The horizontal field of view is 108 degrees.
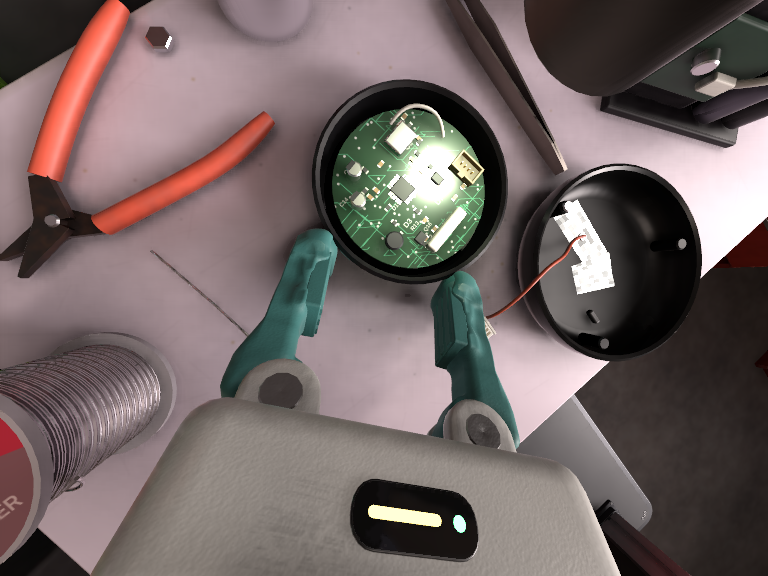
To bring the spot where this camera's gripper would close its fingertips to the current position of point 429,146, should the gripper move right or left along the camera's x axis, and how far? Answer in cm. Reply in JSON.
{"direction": "right", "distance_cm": 1.8}

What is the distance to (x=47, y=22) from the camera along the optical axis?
12.3cm

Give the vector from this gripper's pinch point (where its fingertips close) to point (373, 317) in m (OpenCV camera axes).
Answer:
(-0.007, 0.021, 0.011)

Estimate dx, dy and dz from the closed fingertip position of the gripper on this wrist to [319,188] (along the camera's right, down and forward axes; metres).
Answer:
(-0.027, -0.032, -0.015)

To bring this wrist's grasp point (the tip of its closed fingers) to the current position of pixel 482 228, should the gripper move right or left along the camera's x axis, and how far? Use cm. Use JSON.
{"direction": "right", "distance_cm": 4.4}

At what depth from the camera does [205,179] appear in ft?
0.375

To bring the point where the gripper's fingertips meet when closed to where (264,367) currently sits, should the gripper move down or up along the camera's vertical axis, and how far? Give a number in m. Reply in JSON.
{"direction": "down", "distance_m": 0.025}

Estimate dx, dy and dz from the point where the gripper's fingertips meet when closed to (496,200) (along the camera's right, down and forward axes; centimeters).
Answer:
(4.8, -3.2, 0.1)

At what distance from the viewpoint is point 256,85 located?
0.401 feet

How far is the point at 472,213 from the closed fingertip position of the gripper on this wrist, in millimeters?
46

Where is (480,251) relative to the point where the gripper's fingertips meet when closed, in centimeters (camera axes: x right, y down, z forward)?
(4.0, -0.9, -0.4)

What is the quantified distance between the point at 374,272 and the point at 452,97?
79 millimetres

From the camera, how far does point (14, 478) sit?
6.5cm

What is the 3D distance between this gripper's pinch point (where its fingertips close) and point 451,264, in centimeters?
3.0

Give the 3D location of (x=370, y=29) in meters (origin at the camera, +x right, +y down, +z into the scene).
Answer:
(-0.006, -0.120, 0.129)

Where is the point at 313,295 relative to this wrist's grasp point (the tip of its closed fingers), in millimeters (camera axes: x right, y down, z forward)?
(-24, 9, -35)

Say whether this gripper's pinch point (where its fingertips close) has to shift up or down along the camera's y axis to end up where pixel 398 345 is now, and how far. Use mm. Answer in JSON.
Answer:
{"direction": "down", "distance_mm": 35}

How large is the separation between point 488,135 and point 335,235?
0.256 ft

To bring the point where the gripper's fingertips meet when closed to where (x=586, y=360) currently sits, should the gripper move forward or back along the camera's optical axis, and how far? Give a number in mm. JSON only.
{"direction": "forward", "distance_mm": 31}

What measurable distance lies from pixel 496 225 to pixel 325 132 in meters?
0.079
